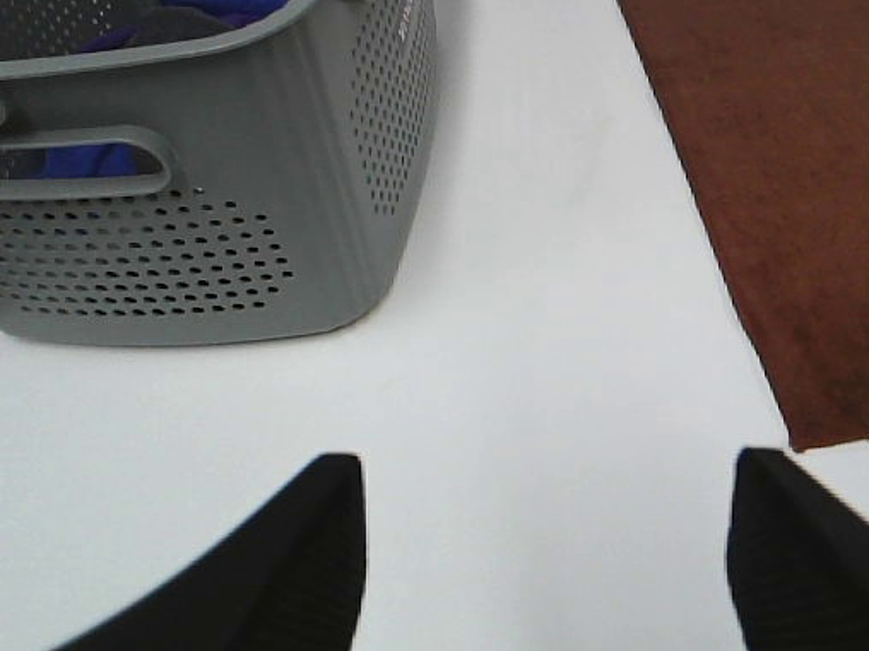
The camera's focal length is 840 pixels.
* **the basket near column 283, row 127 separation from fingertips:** 11.0 in.
